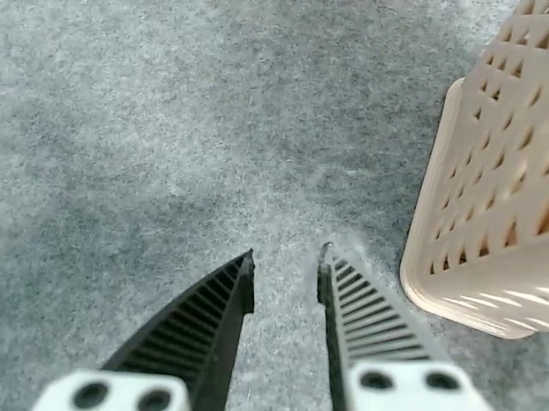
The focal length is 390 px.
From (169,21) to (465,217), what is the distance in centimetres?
21.1

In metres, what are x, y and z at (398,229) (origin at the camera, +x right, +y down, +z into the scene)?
(0.066, 0.013, 0.205)

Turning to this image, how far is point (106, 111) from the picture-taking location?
230 mm

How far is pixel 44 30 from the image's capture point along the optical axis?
0.248 meters

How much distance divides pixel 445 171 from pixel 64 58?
0.233 metres

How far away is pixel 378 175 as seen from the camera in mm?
214

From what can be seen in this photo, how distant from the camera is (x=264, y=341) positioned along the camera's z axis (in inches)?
7.45

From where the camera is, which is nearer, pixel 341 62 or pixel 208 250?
pixel 208 250

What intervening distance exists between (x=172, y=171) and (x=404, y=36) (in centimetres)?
16.5

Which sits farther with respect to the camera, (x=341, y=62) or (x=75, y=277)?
(x=341, y=62)

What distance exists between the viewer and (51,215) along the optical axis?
21.0 cm

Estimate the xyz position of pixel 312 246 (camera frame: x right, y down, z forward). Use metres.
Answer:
(0.021, 0.022, 0.203)

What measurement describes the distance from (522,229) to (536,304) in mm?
41

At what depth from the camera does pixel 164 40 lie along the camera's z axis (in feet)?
0.801

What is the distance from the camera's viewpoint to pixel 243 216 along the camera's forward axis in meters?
0.209

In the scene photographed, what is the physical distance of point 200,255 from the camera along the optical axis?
0.203 meters

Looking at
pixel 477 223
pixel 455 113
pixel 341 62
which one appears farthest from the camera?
pixel 341 62
